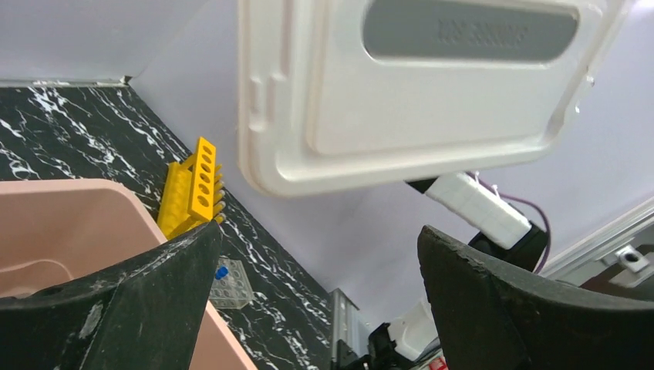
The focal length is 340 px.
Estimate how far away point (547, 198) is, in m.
0.81
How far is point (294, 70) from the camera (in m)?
0.19
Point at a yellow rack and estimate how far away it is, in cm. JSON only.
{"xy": [193, 193], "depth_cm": 50.7}
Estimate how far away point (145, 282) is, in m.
0.09
